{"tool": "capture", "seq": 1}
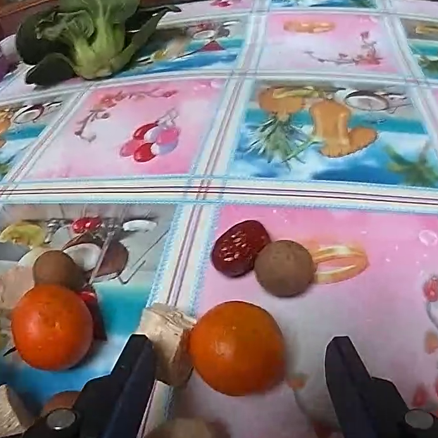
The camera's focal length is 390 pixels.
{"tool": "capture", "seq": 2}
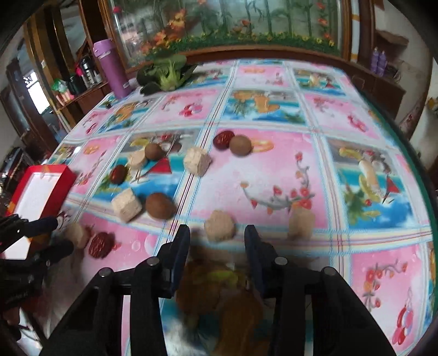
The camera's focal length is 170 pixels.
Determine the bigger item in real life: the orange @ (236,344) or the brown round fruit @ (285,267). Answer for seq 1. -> orange
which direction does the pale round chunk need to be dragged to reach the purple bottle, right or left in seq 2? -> left
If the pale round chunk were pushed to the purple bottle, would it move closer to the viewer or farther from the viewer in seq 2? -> farther
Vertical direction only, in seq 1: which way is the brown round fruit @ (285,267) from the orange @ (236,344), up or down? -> up
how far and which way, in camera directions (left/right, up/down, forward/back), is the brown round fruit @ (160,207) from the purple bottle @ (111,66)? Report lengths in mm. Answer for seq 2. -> right: 265, down: 370 and back: 199
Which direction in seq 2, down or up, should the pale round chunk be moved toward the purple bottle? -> up
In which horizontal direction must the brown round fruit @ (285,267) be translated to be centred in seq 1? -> left
